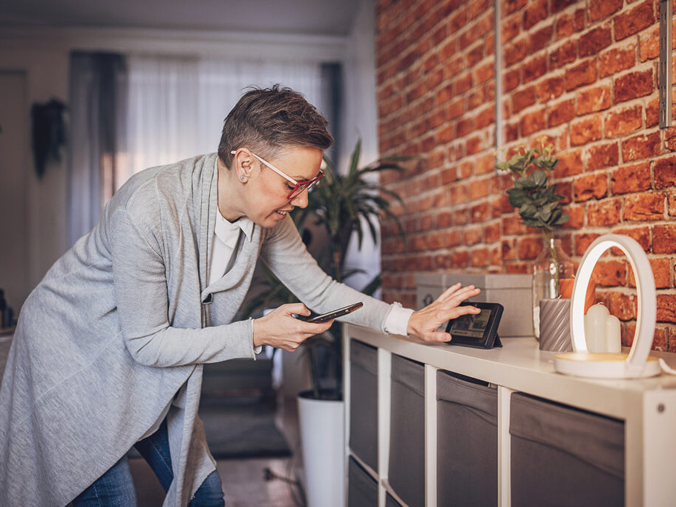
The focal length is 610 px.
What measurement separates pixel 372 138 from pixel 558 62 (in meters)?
1.99

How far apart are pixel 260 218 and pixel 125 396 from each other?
56 cm

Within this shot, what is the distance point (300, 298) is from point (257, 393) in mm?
3608

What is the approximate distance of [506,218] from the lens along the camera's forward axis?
7.08 ft

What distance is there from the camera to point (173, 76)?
596 cm

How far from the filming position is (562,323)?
1415 mm

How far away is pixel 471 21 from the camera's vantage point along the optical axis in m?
2.39

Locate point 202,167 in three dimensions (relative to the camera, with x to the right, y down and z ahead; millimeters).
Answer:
(-355, -225, 1588)

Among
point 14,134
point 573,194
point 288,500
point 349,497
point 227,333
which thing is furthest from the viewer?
point 14,134

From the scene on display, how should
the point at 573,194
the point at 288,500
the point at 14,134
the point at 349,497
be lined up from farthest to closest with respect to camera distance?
the point at 14,134
the point at 288,500
the point at 349,497
the point at 573,194

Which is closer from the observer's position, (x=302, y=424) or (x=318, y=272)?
(x=318, y=272)

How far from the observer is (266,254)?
1.88 meters

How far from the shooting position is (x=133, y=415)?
4.99ft

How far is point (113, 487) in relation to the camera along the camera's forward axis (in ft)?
4.96

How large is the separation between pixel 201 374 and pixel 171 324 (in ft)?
0.50

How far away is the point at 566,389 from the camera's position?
1.00 metres

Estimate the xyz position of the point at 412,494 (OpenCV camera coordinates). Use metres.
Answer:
(0.19, 0.63, 1.61)

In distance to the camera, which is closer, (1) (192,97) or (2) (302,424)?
(2) (302,424)

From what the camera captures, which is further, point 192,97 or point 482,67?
point 192,97

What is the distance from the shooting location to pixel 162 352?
1440 millimetres

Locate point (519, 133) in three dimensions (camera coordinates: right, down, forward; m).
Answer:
(0.62, -0.41, 2.09)

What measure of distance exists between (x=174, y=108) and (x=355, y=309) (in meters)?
4.97

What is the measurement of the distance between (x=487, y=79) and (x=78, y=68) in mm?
4796
